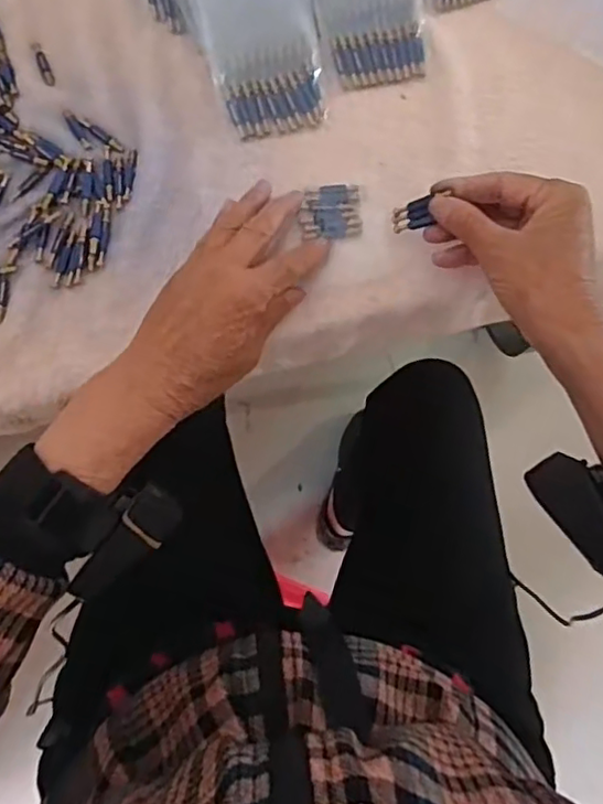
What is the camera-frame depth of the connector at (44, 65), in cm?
47.3
